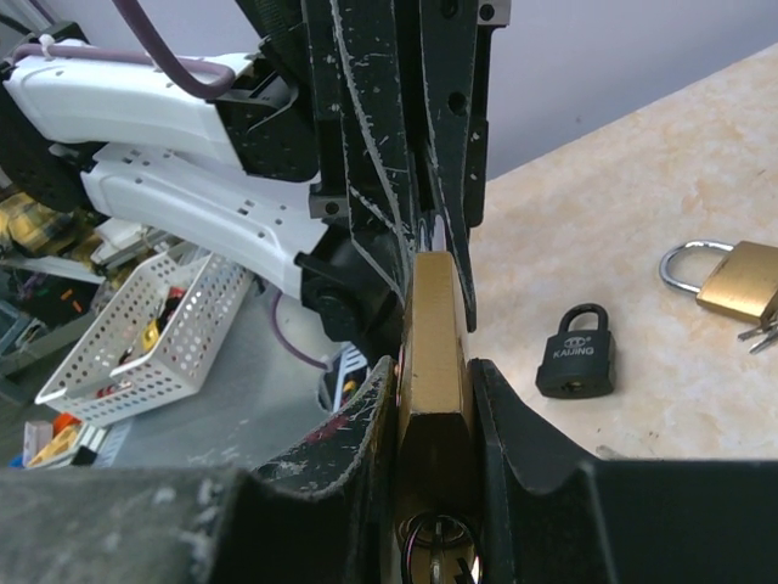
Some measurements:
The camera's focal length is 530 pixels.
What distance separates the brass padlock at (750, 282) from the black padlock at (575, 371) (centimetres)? 14.0cm or so.
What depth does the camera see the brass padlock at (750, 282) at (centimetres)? The brass padlock at (750, 282) sits about 37.5cm away.
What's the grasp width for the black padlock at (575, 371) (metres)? Around 0.052m, I'd say.
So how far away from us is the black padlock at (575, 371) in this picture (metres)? That's 0.384m.
